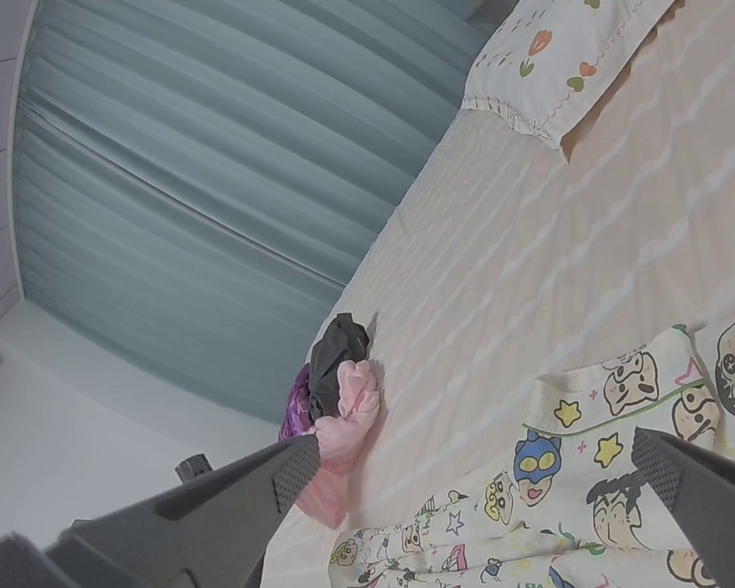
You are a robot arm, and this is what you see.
### camera to the surface at (649, 531) distance pls
A. 0.5 ft
B. 0.2 ft
C. 0.9 ft
D. 0.3 ft
D.

### If I'm looking through this camera, how far away is the surface at (395, 121)?
A. 10.3 ft
B. 4.7 ft
B.

### Give the depth of the surface at (181, 411) relative to the camera.
A. 8.6 ft
B. 16.2 ft
C. 4.6 ft
A.

### What distance separates the surface at (216, 336) from the camera?
A. 3.8 ft
B. 2.6 ft
C. 7.7 ft
D. 5.4 ft
C.

### Can you tell how far the surface at (596, 199) is from the camera?
A. 1.9 ft
B. 0.9 ft
B.

